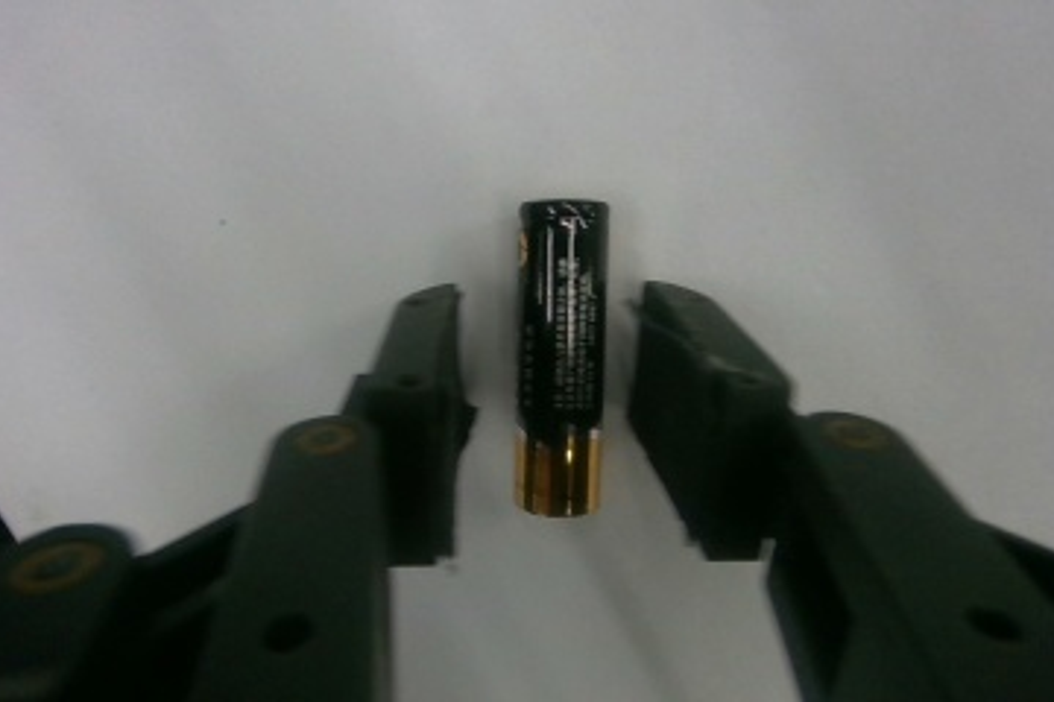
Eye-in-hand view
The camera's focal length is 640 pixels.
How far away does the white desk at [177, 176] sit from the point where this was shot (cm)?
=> 10.9
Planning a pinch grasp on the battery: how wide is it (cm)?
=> 1.3
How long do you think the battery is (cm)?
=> 4.8
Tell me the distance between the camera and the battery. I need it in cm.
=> 9.6
